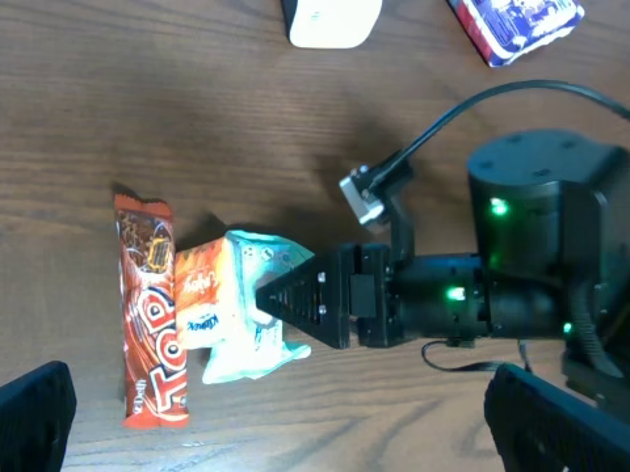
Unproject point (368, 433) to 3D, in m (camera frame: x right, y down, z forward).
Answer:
(0.045, 0.170, 0.370)

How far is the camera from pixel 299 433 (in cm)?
35.0

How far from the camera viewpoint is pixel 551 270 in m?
0.227

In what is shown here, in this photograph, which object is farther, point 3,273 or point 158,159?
point 158,159

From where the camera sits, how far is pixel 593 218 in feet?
0.650

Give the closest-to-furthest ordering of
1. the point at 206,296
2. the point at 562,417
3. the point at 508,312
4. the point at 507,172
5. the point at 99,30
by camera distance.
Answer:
the point at 562,417, the point at 507,172, the point at 508,312, the point at 206,296, the point at 99,30

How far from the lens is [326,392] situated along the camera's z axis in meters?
0.366

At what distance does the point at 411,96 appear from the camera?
0.481 metres

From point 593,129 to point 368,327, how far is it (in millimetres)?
482

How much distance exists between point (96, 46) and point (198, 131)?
121 mm

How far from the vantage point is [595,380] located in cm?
21.9

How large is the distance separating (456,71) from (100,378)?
490 mm

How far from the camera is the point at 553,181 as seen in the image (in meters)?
0.200

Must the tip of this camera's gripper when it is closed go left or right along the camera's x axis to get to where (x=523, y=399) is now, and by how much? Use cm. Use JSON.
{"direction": "right", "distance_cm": 4.9}

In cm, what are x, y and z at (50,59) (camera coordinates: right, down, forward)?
(-23.3, -15.6, 35.4)

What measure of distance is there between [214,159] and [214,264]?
0.119 m

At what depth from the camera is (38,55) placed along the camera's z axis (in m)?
0.351

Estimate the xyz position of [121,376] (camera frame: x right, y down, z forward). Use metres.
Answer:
(-0.149, 0.108, 0.313)

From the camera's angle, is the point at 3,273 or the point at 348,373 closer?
the point at 3,273

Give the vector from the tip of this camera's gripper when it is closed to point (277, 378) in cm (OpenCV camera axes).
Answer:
(-2.3, 8.5, 26.0)

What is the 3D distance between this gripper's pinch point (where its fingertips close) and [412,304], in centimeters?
18.8

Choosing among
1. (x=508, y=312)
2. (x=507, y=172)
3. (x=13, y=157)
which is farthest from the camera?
(x=13, y=157)

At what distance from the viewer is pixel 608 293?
0.225 meters

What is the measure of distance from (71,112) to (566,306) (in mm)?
387

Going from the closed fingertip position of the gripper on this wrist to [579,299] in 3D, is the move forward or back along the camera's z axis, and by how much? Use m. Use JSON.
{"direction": "forward", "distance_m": 0.125}

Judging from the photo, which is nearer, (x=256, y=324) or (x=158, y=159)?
(x=256, y=324)

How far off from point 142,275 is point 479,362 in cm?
32.3
